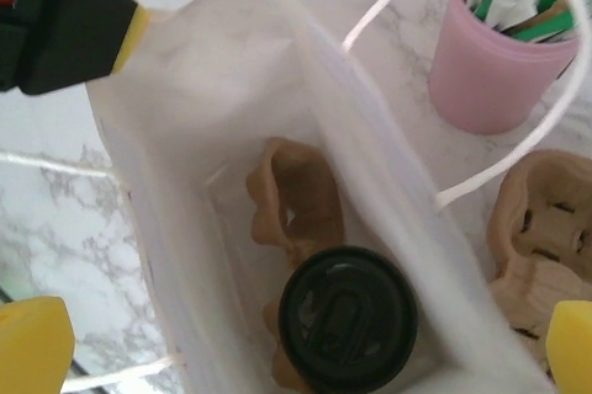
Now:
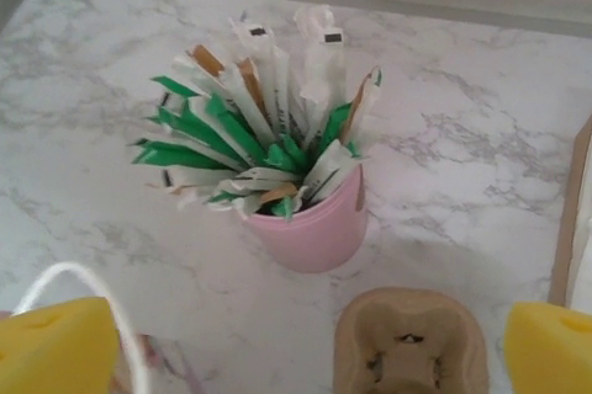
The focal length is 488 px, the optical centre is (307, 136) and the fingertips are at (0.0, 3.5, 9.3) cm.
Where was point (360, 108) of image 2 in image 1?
out of view
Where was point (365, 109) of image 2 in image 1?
out of view
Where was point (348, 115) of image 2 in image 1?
out of view
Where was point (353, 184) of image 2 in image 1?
[574, 47]
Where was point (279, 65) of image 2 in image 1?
out of view
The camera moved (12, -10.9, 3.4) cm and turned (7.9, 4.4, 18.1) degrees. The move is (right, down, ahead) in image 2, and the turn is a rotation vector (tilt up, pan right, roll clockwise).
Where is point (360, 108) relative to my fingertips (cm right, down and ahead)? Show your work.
In image 1: out of view, so can't triangulate
Estimated depth ~ 28.6 cm
Right of the camera = (x - centre x) * depth / focal length = (360 - 307) * 28.6 / 488 = 3.1 cm
Down from the camera = (y - centre y) * depth / focal length = (108 - 136) * 28.6 / 488 = -1.6 cm
From the fingertips = (right, down, depth) - fingertips = (3.1, -1.6, 28.6) - (0.0, 3.5, 9.3) = (3.1, -5.1, 19.3) cm
Between the fingers? no
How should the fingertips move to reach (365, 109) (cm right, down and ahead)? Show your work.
In image 1: out of view, so can't triangulate
Estimated depth ~ 28.3 cm
Right of the camera = (x - centre x) * depth / focal length = (365 - 307) * 28.3 / 488 = 3.4 cm
Down from the camera = (y - centre y) * depth / focal length = (109 - 136) * 28.3 / 488 = -1.6 cm
From the fingertips = (right, down, depth) - fingertips = (3.4, -1.6, 28.3) - (0.0, 3.5, 9.3) = (3.4, -5.1, 19.0) cm
Between the fingers? no
